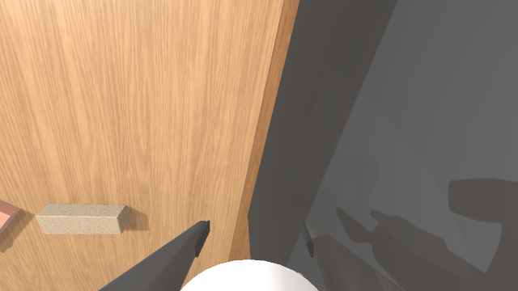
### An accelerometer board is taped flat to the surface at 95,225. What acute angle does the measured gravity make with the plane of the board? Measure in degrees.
90

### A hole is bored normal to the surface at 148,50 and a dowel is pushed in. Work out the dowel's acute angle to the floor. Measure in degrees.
90

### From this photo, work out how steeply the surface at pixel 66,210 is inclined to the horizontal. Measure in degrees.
90

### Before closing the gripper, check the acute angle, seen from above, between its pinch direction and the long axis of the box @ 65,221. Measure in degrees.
8

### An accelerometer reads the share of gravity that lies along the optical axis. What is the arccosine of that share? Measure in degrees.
27

